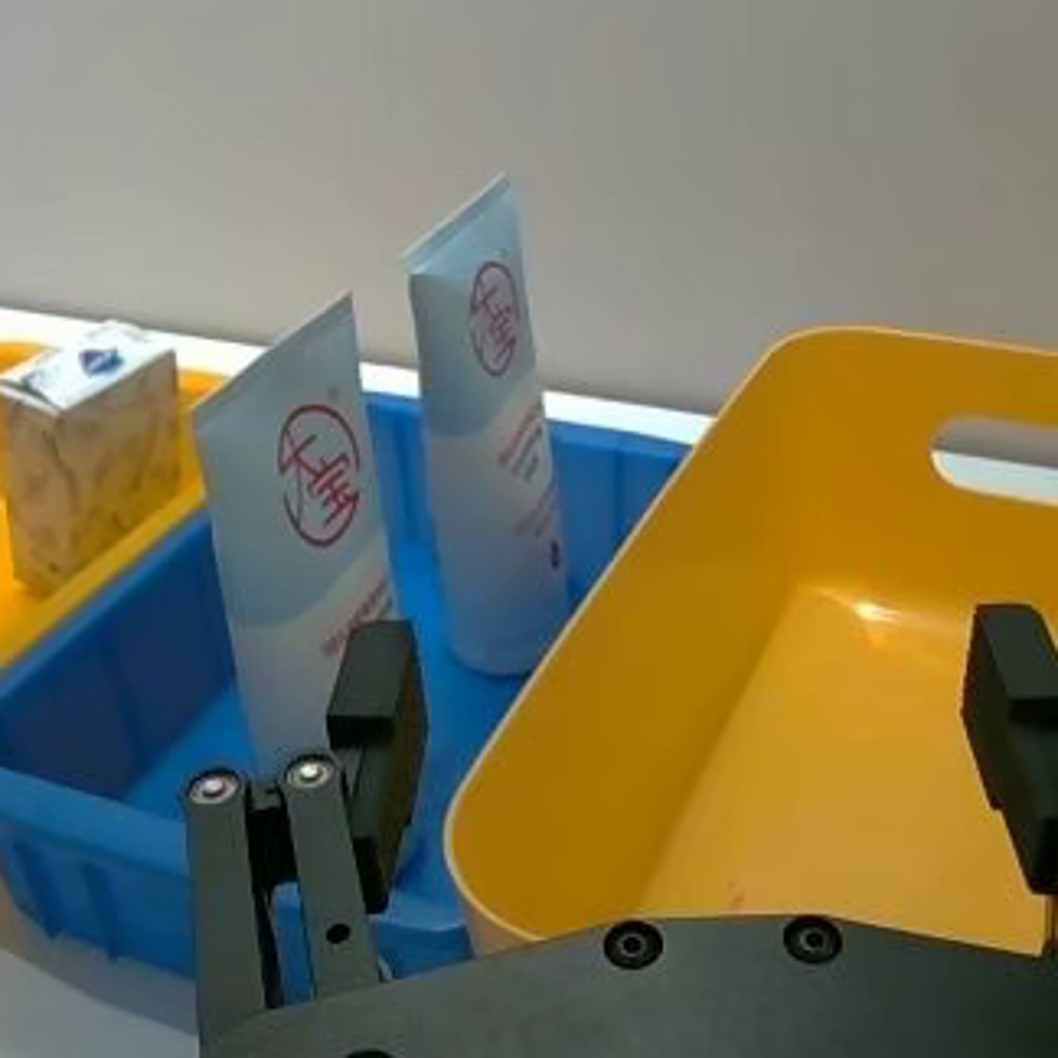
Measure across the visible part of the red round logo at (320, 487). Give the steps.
Actual size ≈ 3.5 cm
Edges: (320, 409), (320, 546)
Size in the image = 546 − 409 = 137 px
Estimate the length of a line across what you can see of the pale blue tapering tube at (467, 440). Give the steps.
Actual size ≈ 4.1 cm
Edges: (425, 445), (545, 431)
Size in the image = √((545 − 425)² + (445 − 431)²) = 121 px
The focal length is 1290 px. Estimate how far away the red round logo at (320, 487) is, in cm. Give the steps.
Distance = focal length × actual size ÷ size in the image = 1290 × 3.5 ÷ 137 = 33.0 cm
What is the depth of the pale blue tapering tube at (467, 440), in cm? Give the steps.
Distance = focal length × actual size ÷ size in the image = 1290 × 4.1 ÷ 121 = 43.7 cm
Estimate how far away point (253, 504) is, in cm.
31.0
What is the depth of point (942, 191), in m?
0.54
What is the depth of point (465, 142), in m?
0.61
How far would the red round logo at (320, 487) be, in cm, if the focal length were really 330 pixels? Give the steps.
Distance = focal length × actual size ÷ size in the image = 330 × 3.5 ÷ 137 = 8.4 cm
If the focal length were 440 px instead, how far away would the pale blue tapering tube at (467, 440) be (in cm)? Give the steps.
Distance = focal length × actual size ÷ size in the image = 440 × 4.1 ÷ 121 = 14.9 cm
